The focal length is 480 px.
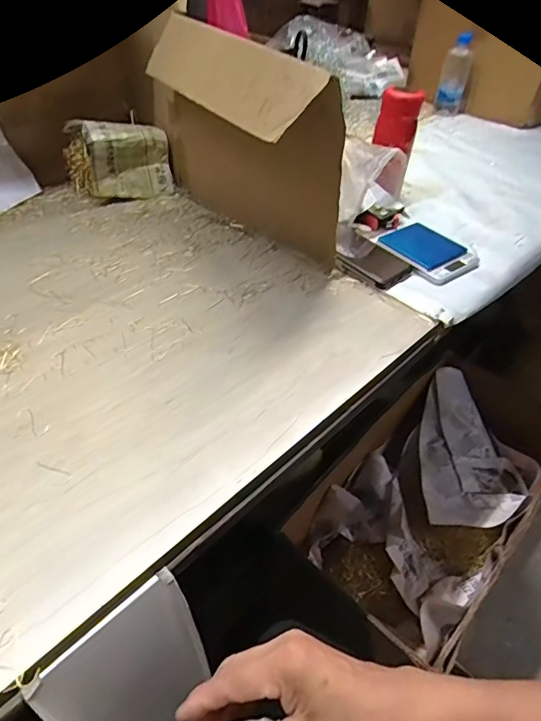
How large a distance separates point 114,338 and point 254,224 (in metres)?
0.33

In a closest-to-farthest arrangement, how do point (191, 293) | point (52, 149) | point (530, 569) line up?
point (191, 293) < point (52, 149) < point (530, 569)

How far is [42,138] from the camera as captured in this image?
82.0 centimetres

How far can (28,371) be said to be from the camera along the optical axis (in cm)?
51.7

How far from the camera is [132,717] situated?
354 mm

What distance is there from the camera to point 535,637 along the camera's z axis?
1.06 m

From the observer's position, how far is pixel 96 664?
1.135ft

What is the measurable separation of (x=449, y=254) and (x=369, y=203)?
0.16 m

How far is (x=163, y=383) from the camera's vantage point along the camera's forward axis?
514 millimetres

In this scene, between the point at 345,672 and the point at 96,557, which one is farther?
the point at 96,557

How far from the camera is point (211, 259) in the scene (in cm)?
69.9

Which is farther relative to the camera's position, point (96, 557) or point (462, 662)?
point (462, 662)

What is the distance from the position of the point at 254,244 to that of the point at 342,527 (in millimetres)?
553

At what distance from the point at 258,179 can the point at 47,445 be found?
0.47m

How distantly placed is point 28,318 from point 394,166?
62.3 centimetres

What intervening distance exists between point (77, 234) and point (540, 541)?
127.2cm

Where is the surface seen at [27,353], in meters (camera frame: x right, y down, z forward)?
(-0.275, -0.008, 0.537)

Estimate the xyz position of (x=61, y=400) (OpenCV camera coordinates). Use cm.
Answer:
(-21.5, 4.2, 48.9)

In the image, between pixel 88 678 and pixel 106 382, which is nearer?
pixel 88 678

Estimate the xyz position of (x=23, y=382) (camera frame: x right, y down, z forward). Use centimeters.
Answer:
(-26.2, 2.4, 50.5)

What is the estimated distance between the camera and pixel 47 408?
18.91 inches

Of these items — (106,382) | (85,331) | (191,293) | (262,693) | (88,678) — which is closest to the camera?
(262,693)

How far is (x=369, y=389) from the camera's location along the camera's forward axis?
0.54m
